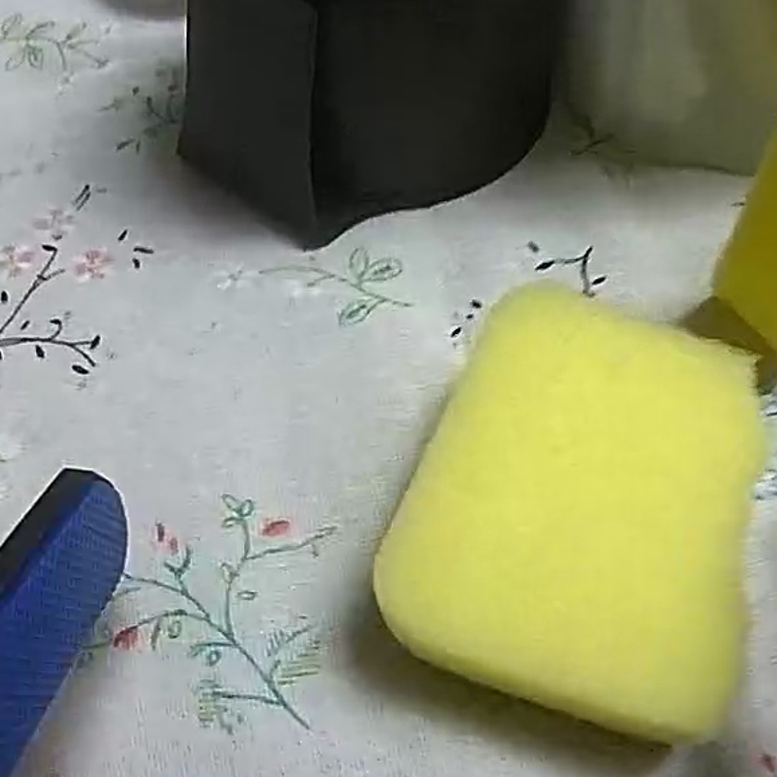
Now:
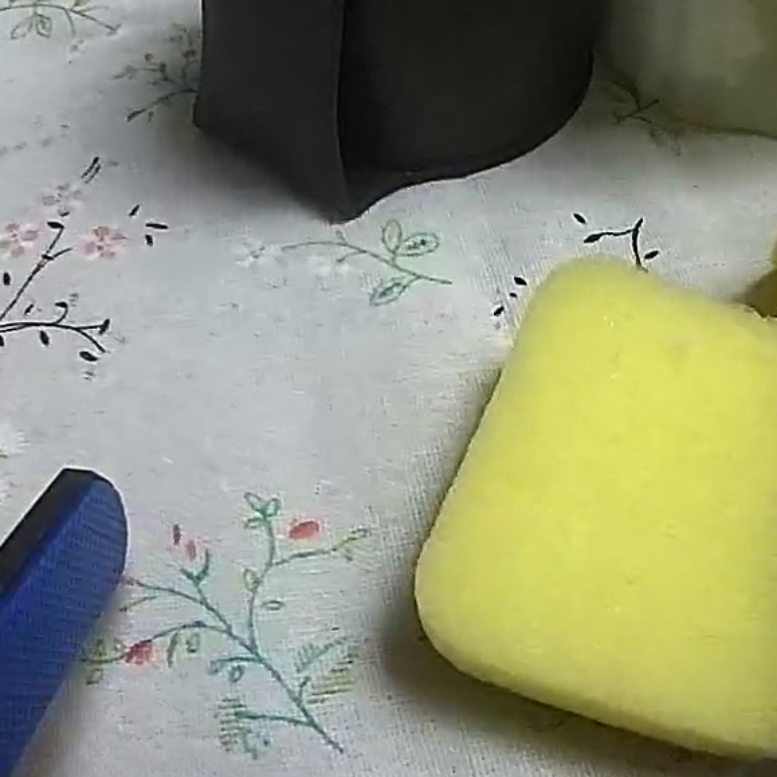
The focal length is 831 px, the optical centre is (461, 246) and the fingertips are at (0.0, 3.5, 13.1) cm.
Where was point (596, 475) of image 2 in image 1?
[542, 481]
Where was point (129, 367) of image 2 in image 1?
[118, 379]
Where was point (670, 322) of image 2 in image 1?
[612, 342]
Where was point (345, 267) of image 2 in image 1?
[316, 290]
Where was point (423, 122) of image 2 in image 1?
[389, 158]
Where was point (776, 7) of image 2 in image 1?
[719, 51]
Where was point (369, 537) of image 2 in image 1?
[334, 535]
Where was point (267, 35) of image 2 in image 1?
[246, 78]
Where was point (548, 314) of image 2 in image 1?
[501, 334]
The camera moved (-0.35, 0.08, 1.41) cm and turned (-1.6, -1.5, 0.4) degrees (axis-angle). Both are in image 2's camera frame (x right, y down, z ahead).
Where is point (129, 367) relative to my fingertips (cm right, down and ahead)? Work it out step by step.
In image 1: (118, 379)
Lens distortion: too large to triangulate
Estimated depth: about 14.2 cm
Right of the camera: about -6.1 cm
Down from the camera: about 2.2 cm
From the fingertips = (right, down, depth) - fingertips = (-6.1, 2.2, 14.2) - (0.0, 3.5, 13.1) = (-6.1, -1.3, 1.1) cm
If I closed now, would that point be between the fingertips? no
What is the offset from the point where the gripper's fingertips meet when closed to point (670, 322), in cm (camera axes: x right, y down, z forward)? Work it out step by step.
In image 1: (612, 342)
Lens distortion: too large to triangulate
Estimated depth: about 12.2 cm
Right of the camera = (x - centre x) * depth / focal length = (670 - 461) * 12.2 / 831 = 3.1 cm
Down from the camera = (y - centre y) * depth / focal length = (322 - 246) * 12.2 / 831 = 1.1 cm
From the fingertips = (right, down, depth) - fingertips = (3.1, 1.1, 12.2) - (0.0, 3.5, 13.1) = (3.1, -2.4, -0.9) cm
If I closed now, would that point be between the fingertips? no
